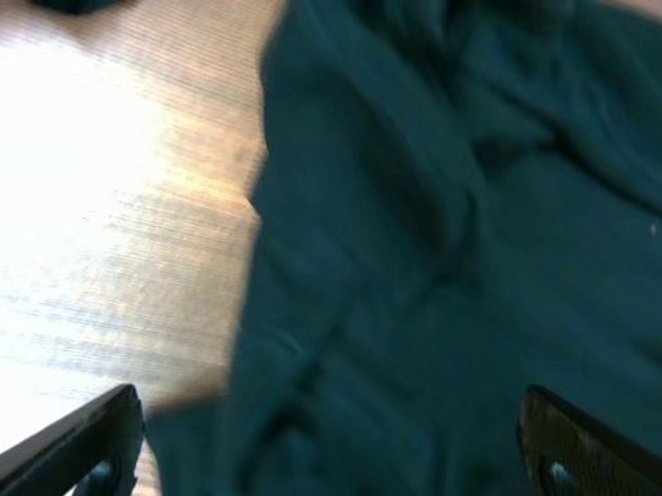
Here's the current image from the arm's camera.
- the point at (68, 397)-the dark cloth at pixel (486, 248) closer to camera: the point at (68, 397)
- Euclidean the dark cloth at pixel (486, 248)–the point at (574, 452): 177 millimeters
- range to the point at (498, 277): 245 millimeters
- far object the point at (574, 452) vs the point at (225, 59): the point at (225, 59)
